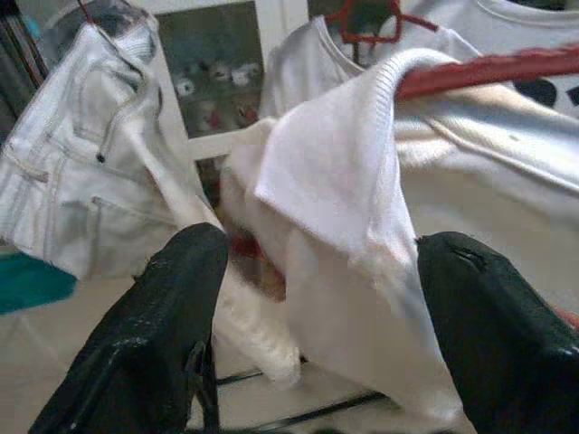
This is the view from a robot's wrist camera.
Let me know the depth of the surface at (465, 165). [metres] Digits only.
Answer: 0.115
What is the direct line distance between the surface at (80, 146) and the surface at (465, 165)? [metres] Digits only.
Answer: 0.368
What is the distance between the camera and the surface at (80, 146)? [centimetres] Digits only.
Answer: 36.4
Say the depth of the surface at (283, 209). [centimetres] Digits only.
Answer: 12.4
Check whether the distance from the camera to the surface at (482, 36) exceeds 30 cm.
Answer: Yes
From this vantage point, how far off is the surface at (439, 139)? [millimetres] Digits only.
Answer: 114
